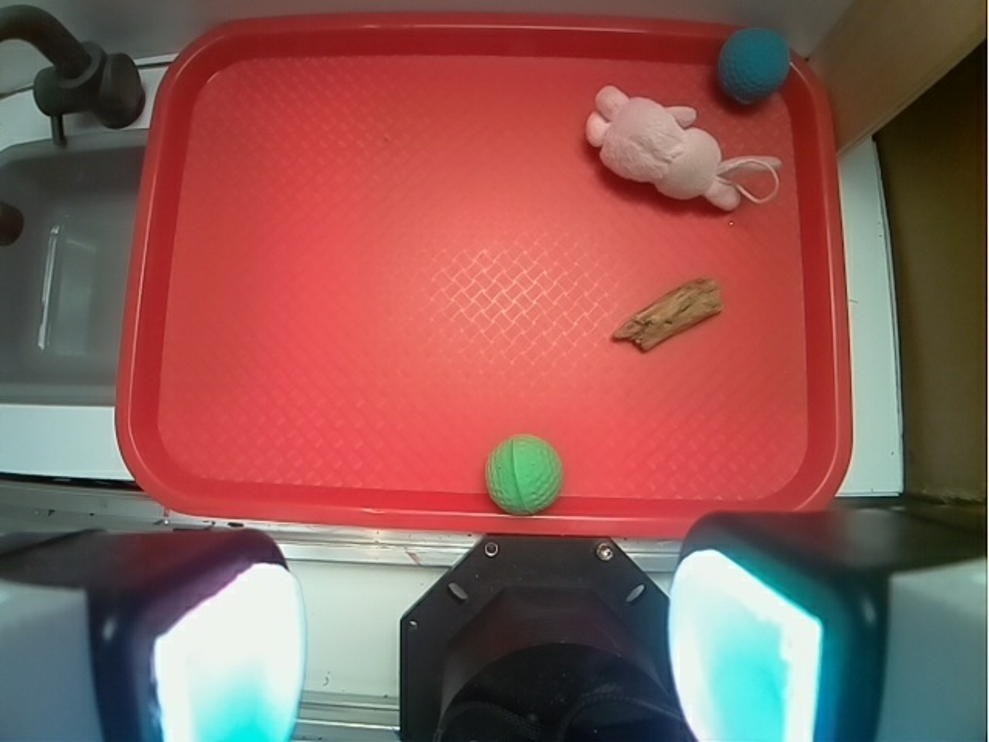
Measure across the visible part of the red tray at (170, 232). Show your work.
Real size ≈ 41.3 cm
Edge pixels: (132, 260), (843, 286)
Size in pixels = √((843 - 132)² + (286 - 260)²) = 711 px
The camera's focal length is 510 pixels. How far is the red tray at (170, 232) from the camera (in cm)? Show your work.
Depth = focal length · real size / size in pixels = 510 · 41.3 / 711 = 29.6 cm
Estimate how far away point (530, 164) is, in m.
0.300
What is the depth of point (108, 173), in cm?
31.3
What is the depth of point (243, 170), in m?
0.307
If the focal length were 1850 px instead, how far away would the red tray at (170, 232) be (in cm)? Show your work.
Depth = focal length · real size / size in pixels = 1850 · 41.3 / 711 = 107.5 cm
